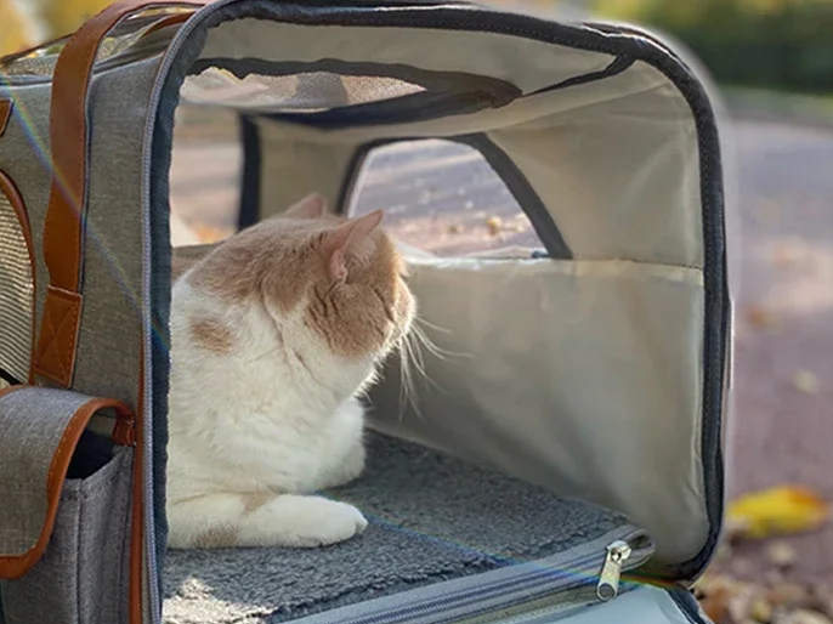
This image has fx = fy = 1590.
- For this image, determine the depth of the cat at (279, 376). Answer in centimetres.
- approx. 91.5 cm
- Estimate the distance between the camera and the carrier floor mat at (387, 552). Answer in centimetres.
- approx. 89.4 cm
